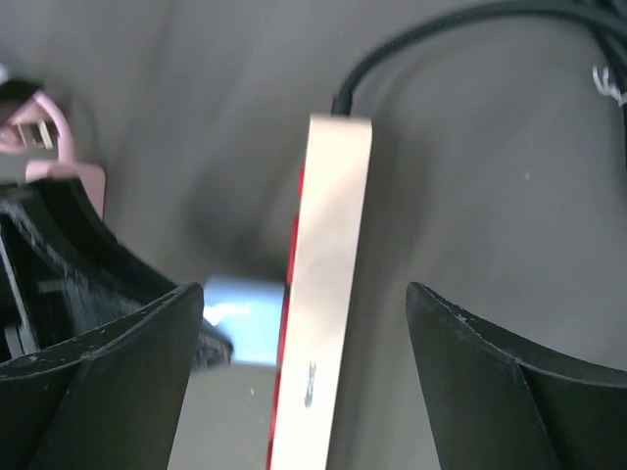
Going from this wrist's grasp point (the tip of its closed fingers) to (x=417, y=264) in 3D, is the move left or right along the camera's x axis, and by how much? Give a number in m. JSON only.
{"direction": "right", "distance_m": 0.061}

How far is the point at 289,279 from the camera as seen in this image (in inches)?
7.65

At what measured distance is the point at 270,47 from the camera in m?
0.228

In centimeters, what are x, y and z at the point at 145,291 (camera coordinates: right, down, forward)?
(-9.0, 2.8, 20.4)

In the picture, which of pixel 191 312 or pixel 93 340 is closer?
pixel 93 340

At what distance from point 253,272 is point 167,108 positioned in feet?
0.420

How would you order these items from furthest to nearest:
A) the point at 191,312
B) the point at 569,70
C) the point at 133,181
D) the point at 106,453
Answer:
the point at 133,181 > the point at 569,70 > the point at 191,312 > the point at 106,453

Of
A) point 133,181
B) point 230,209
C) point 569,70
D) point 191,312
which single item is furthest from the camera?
point 133,181

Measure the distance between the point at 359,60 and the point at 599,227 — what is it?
5.74 inches

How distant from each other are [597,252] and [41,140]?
1.238ft

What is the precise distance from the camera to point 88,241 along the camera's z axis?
19.4cm

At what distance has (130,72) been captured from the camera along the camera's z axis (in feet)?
0.887

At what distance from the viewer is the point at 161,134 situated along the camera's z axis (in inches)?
10.48

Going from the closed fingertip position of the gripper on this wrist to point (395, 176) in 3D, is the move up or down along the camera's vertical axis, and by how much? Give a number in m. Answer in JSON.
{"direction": "up", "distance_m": 0.054}

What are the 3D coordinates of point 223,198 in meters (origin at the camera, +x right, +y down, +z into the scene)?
(-0.059, -0.026, 0.252)

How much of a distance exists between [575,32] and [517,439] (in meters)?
0.184

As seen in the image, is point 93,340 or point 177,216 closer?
point 93,340

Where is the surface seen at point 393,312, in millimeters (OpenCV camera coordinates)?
(45, 42, 218)

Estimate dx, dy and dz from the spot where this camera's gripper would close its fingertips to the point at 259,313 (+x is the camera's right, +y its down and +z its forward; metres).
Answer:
(-0.024, 0.019, 0.050)

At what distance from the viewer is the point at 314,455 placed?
194mm

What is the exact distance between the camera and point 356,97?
21.2 centimetres

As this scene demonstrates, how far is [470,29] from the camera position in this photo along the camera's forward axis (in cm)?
18.7

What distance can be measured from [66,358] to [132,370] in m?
0.017

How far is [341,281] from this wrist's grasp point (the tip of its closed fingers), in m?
0.035

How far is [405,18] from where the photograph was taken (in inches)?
7.78

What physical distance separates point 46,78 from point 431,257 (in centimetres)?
32.4

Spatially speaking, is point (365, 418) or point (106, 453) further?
point (365, 418)
